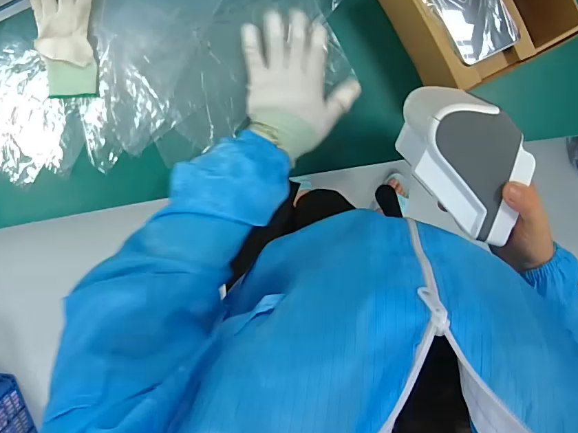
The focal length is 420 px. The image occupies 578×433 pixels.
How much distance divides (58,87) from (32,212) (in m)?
0.187

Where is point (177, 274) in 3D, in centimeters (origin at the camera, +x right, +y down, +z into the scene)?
(-8.7, 4.6, 32.4)

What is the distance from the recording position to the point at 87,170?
1.629ft

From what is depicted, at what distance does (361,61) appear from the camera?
1.568 feet

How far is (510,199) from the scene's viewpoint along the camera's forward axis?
0.297 meters

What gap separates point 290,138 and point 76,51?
0.287 meters

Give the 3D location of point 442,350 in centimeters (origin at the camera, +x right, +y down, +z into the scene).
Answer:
(7.7, 6.1, 18.7)

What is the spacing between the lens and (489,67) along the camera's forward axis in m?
0.386

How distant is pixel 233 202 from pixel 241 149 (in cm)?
5.3

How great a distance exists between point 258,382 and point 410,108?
261 millimetres

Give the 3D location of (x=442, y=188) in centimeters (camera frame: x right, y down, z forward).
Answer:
(12.1, -2.1, 31.4)

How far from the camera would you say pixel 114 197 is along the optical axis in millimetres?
513

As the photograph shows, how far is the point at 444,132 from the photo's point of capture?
0.946 feet

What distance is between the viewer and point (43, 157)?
1.620 feet

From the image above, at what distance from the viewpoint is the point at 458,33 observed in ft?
7.382

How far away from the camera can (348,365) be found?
0.198 m
